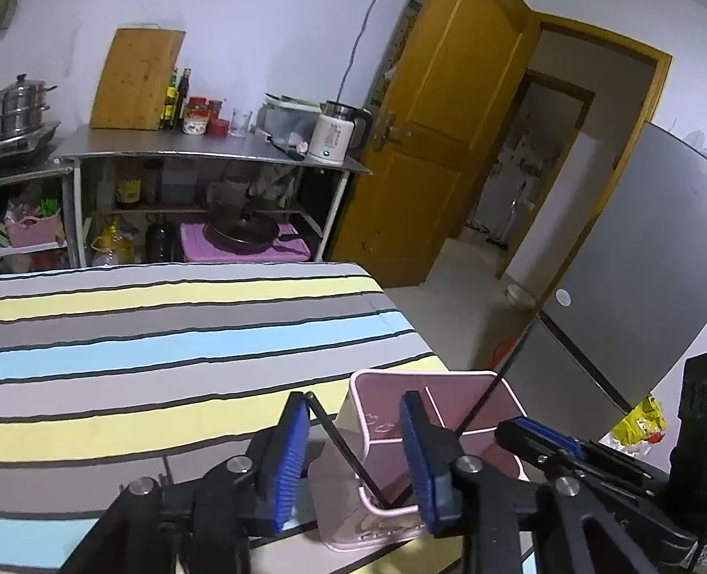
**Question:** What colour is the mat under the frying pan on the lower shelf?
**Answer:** Pinkish purple

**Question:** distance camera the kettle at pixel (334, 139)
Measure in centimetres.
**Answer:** Roughly 114.2 centimetres

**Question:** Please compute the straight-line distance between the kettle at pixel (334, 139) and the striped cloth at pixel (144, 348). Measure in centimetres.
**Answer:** Roughly 103.5 centimetres

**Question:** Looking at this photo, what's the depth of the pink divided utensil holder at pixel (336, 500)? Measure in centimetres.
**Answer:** Roughly 21.1 centimetres

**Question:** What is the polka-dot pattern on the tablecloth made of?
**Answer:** The tablecloth has stripes, not polka dots.

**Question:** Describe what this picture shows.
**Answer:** Dark gripper jaws with blue pads reach over a table where a pink divided container stands, with metal shelving, kitchen items, an open door and a grey fridge-like cabinet behind.

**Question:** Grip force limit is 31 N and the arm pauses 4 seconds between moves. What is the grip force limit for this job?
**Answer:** 31 N

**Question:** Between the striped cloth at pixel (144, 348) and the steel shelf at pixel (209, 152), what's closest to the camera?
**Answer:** The striped cloth

